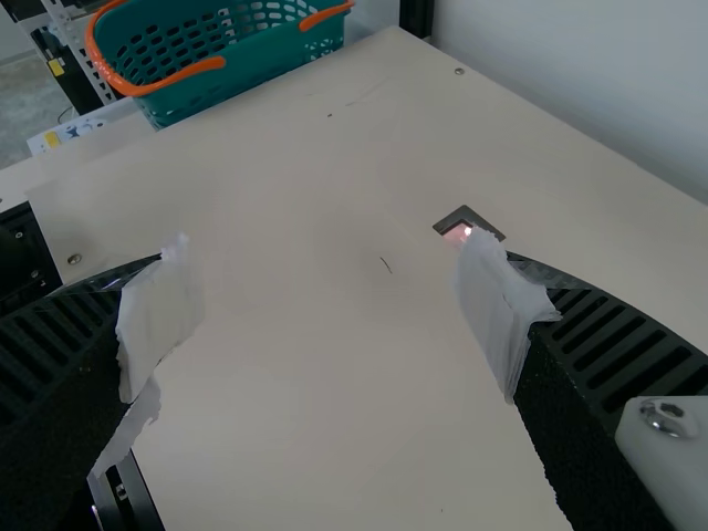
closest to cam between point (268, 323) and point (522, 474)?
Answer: point (522, 474)
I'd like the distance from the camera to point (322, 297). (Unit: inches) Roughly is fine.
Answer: 17
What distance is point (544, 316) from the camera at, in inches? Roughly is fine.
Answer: 3
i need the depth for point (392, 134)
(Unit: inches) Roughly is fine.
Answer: 22
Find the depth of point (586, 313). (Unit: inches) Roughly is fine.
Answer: 3
